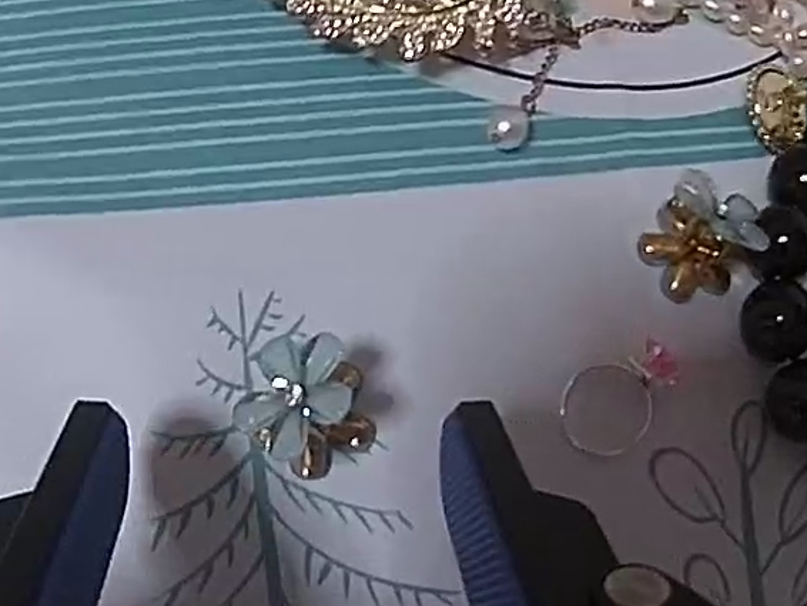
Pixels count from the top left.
### I'd like to know the width of the pale-blue flower ornament located at (305,417).
2.1 cm or so.

